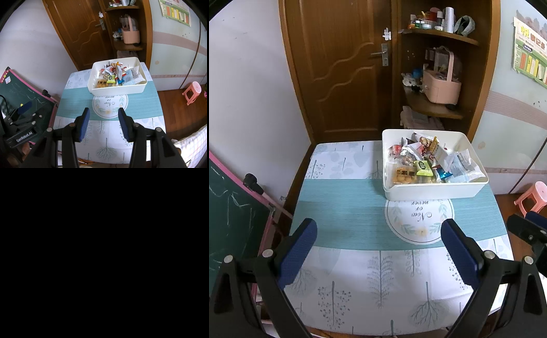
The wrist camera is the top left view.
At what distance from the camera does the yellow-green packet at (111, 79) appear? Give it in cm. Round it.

roughly 45 cm

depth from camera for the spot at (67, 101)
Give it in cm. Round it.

roughly 52 cm

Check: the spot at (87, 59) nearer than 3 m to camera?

yes

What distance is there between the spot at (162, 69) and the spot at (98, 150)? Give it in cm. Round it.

roughly 97 cm

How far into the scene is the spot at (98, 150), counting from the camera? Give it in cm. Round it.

roughly 29 cm

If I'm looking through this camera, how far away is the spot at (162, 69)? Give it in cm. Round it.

roughly 72 cm

